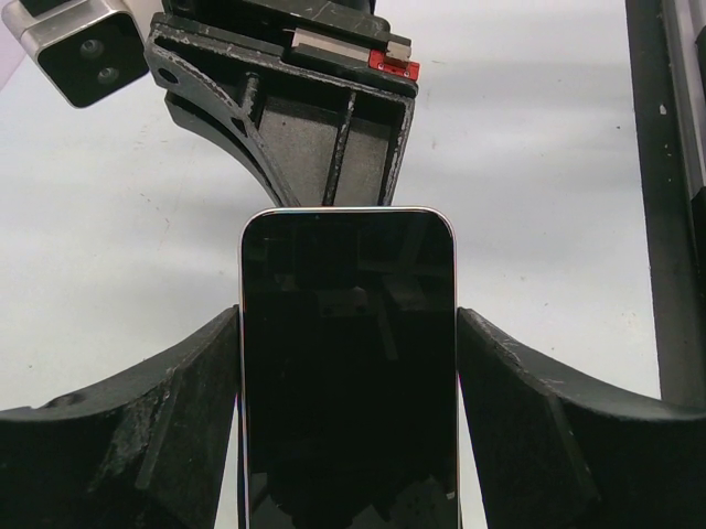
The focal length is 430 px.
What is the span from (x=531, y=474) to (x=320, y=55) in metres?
0.149

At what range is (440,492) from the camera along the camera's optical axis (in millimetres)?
141

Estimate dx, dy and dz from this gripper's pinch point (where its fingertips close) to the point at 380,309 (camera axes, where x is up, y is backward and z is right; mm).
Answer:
(4, 8, 9)

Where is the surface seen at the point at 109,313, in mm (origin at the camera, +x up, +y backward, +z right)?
(-38, -361, -208)

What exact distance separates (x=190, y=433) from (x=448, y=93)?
0.389 m

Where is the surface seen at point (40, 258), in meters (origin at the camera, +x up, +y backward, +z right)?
(0.009, -0.398, -0.296)

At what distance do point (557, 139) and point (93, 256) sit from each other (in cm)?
42.4

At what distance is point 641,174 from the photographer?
0.339m

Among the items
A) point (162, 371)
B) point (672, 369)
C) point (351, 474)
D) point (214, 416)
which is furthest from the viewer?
point (672, 369)

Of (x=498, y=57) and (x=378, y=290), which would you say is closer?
(x=378, y=290)

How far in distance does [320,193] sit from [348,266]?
0.045 m

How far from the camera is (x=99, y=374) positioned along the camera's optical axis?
33.8 centimetres

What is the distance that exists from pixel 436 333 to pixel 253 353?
6.0cm

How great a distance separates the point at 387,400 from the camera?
0.141 metres

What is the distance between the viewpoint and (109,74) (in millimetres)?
184

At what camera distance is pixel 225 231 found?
1.240ft

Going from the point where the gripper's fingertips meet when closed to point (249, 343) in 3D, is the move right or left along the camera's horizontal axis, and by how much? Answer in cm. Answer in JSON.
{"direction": "left", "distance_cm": 3.3}

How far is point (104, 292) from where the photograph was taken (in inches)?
14.59

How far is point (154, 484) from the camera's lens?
81 millimetres

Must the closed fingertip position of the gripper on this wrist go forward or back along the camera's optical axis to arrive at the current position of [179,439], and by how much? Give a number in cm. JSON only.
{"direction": "back", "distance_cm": 5.8}

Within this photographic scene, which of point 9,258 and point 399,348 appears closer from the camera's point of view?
point 399,348

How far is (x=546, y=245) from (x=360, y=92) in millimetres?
221

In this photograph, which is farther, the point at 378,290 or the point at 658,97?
the point at 658,97

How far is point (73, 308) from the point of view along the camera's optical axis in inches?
14.52

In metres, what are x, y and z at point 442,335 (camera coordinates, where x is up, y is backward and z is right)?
(-0.022, -0.142, 0.028)

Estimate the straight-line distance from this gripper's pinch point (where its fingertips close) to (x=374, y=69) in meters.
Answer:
0.093

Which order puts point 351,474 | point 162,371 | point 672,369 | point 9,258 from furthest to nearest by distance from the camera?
point 9,258
point 672,369
point 351,474
point 162,371
